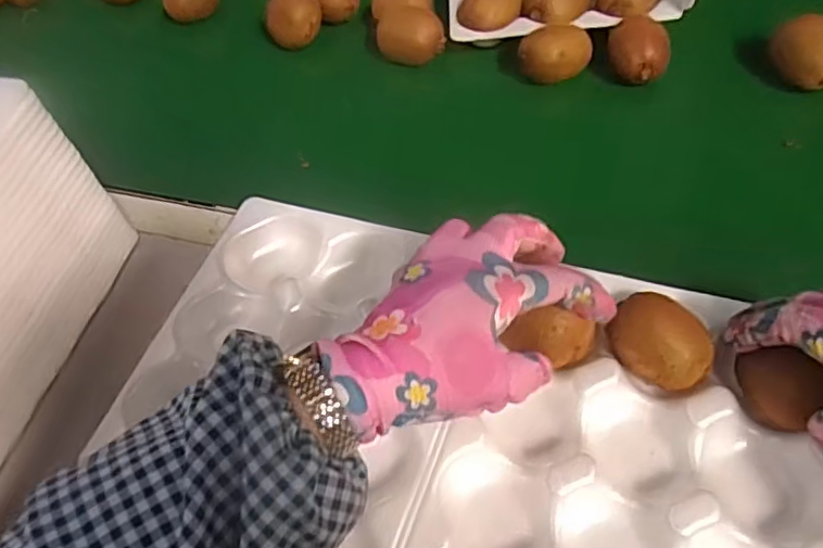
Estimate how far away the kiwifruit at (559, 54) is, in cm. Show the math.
Edge pixels: (517, 54), (593, 54)
Real size: about 7.2 cm
Size in pixels = 593 - 517 = 76 px
Focal length: about 660 px
Distance from the camera = focal length * real size / size in pixels = 660 * 7.2 / 76 = 62.5 cm
